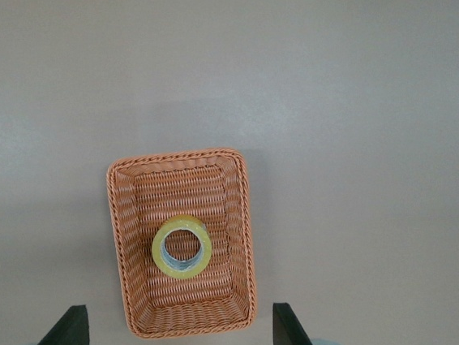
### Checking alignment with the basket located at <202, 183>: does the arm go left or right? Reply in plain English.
Right, as far as I can tell.

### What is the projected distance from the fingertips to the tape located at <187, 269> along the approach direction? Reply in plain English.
That'd be 0.402 m.

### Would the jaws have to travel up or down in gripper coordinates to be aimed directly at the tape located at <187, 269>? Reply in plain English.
Move the gripper down.

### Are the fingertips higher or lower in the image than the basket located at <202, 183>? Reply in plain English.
The fingertips are lower in the image.

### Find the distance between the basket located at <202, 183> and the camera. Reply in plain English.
That's 0.605 m.

